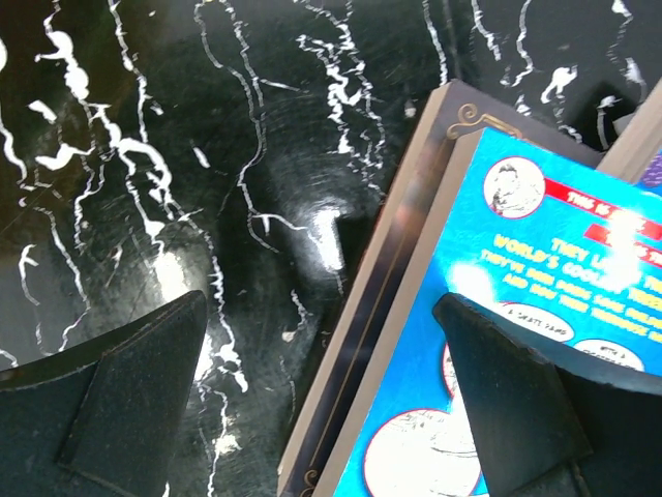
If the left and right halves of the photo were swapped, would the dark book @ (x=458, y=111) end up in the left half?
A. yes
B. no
A

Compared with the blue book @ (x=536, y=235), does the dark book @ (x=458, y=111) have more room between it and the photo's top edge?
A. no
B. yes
A

